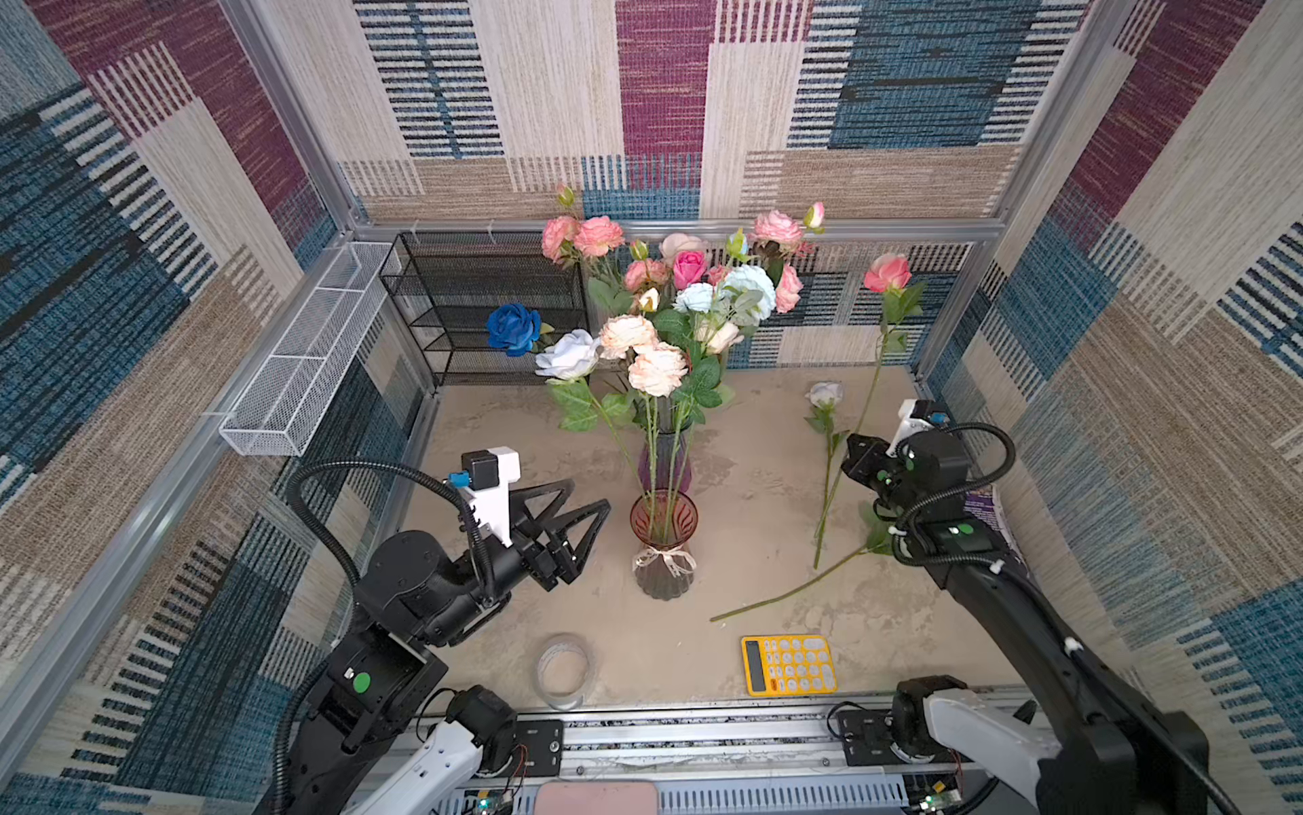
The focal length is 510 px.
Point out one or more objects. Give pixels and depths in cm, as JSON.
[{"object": "clear tape roll", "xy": [557, 642], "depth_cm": 80.1}]
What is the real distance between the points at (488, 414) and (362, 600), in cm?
80.2
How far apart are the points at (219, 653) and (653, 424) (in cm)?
63.1
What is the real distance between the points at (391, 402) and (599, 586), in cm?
60.3
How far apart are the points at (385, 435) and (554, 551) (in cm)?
75.9
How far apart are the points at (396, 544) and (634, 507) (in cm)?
38.0
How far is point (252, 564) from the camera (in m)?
0.72
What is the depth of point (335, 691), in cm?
42.5
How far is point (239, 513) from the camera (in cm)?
69.4
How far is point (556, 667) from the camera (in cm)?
81.4
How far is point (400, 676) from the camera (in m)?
0.42
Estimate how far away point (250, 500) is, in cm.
71.5
